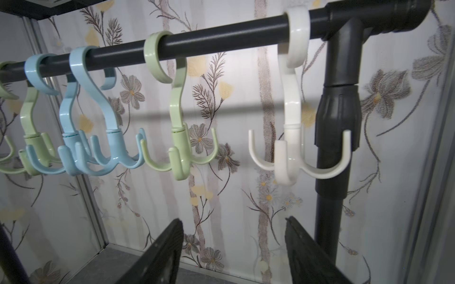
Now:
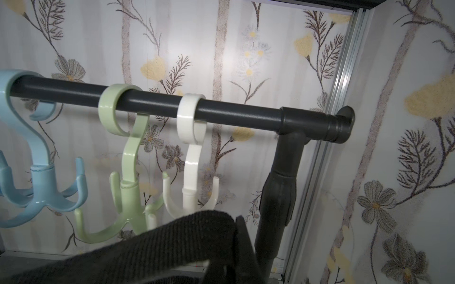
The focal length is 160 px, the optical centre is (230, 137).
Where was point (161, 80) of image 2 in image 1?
[202, 75]
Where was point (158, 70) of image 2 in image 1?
[199, 64]
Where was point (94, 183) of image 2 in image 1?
[159, 187]
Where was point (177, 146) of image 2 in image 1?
[226, 144]
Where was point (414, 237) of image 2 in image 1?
out of view
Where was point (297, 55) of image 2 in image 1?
out of view
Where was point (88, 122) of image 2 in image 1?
[148, 130]
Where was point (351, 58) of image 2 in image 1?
out of view
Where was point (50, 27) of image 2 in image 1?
hidden
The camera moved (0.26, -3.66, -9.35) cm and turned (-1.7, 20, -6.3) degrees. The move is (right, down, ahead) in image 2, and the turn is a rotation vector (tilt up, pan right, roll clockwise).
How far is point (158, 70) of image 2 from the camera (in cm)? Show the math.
Match in image 1: (199, 64)
Lens distortion: small
With the camera's turn undone = (199, 64) rotated by (1.7, -20, 6.3) degrees = (144, 41)
Shift in y = 41 - 70 = -29 px
Pixels from centre = 41 - 137 = -96 px
Depth = (focal length * move down - pixels from centre * move ahead) / shift = (160 * (-3.66) - (-96) * (-9.35)) / (-29) = (-585.6 - 897.6) / (-29) = -1483.2 / (-29) = 51.1 cm
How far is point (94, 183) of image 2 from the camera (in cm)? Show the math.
Match in image 1: (159, 187)
Lens distortion: small
With the camera's turn undone = (159, 187) rotated by (1.7, -20, 6.3) degrees = (70, 181)
Shift in x = 70 - 94 = -24 px
Pixels from centre = 70 - 230 = -160 px
Depth = (focal length * move right - pixels from centre * move ahead) / shift = (160 * 0.26 - (-160) * (-9.35)) / (-24) = (41.6 - 1496) / (-24) = -1454.4 / (-24) = 60.6 cm
